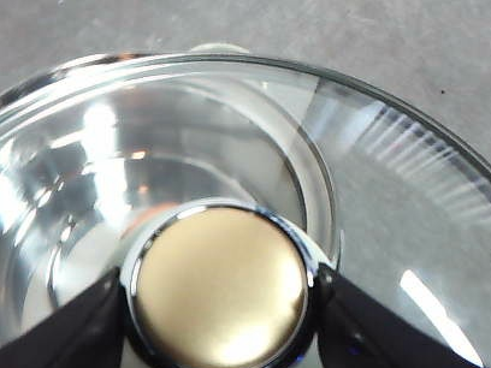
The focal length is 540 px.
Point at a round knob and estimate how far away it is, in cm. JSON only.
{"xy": [217, 294], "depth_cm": 11.1}
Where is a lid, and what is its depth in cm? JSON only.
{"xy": [403, 232], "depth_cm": 46.7}
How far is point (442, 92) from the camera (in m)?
0.557
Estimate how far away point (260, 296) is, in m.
0.111
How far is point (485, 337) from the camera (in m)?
0.416
